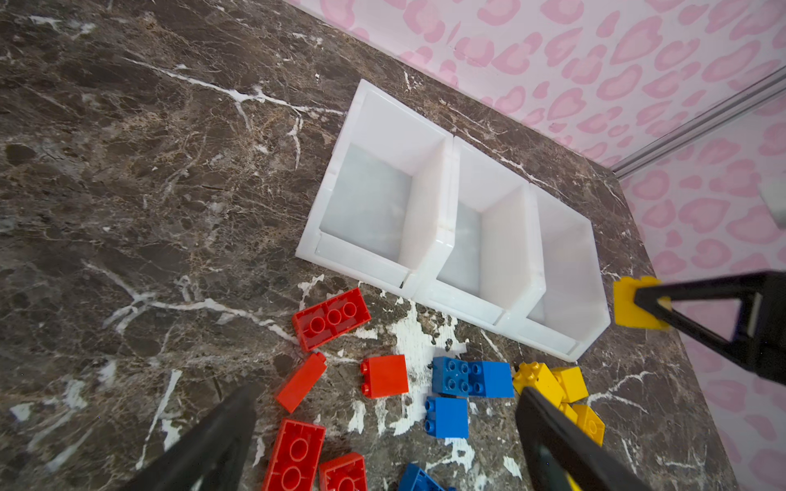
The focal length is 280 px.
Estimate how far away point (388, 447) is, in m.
0.248
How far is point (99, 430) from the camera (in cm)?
17.7
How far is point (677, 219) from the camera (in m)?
0.640
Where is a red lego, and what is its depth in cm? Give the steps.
Position in the image: (383, 370)
Edge pixels: (364, 379), (406, 373)
Size in the image = √((406 - 364)² + (379 - 373)²) = 42 px
Actual size ≈ 4.1 cm
Distance = focal length · actual size / size in the image = 280 · 4.1 / 42 = 27.3 cm
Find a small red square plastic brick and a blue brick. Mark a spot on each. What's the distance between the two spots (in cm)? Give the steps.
Small red square plastic brick: at (328, 319), depth ≈ 24.3 cm
Blue brick: at (446, 423), depth ≈ 26.3 cm
Offset across the image ≈ 14.5 cm
Depth offset = 26.3 - 24.3 = 2.0 cm
Straight-line distance = √(offset across the image² + depth offset²) = √(14.5² + 2.0²) = 14.6 cm
